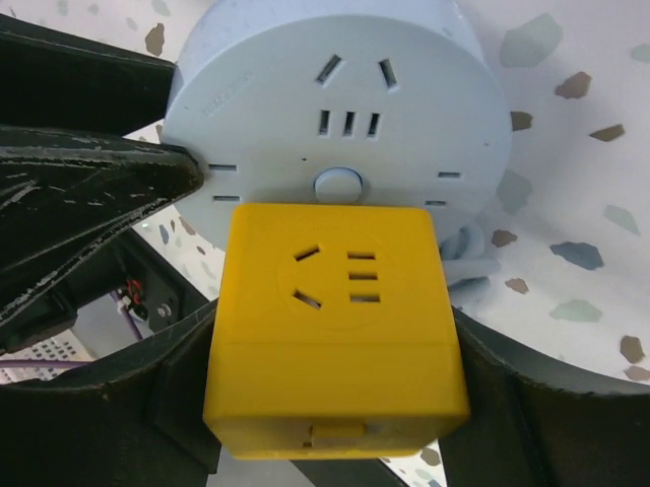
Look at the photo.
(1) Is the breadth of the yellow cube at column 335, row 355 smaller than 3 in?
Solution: yes
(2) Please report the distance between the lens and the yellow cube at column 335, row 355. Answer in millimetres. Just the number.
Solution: 90
